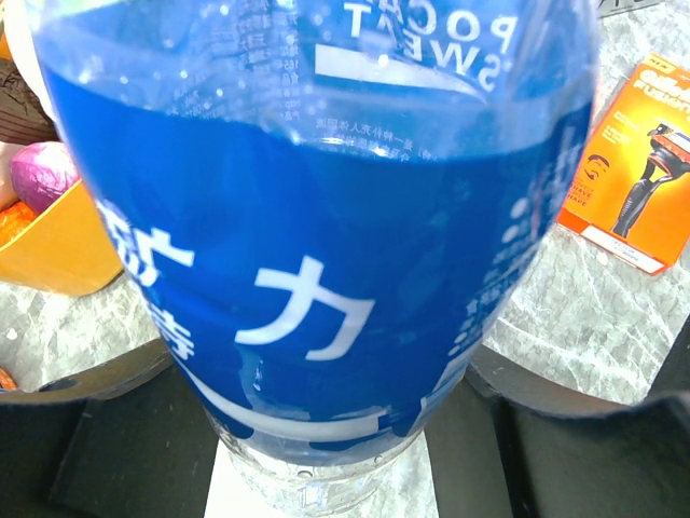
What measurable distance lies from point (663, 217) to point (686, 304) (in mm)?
70

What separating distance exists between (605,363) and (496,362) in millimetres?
282

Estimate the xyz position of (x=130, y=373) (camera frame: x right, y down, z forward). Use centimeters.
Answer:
(-4.2, 2.2, 8.2)

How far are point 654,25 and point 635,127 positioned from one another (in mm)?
158

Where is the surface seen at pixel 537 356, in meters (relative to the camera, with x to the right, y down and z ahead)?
(0.148, 0.072, 0.320)

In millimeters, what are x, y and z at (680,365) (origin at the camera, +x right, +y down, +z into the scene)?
(252, 77, 312)

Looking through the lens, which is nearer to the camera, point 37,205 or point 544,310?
point 37,205

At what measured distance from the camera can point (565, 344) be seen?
0.32 m

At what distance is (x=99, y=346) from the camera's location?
0.35 meters

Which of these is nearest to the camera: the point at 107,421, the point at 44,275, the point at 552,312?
the point at 107,421

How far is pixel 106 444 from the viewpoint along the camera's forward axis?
0.07m

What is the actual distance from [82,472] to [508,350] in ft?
1.02

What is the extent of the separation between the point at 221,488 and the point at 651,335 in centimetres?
34.2

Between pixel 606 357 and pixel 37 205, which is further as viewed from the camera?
pixel 606 357

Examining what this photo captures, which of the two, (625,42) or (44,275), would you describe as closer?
(44,275)

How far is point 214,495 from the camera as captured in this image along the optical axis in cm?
30.2

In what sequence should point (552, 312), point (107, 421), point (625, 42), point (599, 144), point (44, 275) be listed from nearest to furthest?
point (107, 421)
point (44, 275)
point (552, 312)
point (599, 144)
point (625, 42)

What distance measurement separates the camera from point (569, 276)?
13.37 inches

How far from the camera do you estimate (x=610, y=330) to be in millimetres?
322

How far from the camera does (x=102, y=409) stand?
0.07 metres

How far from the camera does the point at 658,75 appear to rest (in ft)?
1.24

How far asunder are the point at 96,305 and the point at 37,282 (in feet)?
0.21

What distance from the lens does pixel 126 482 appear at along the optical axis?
0.07 meters
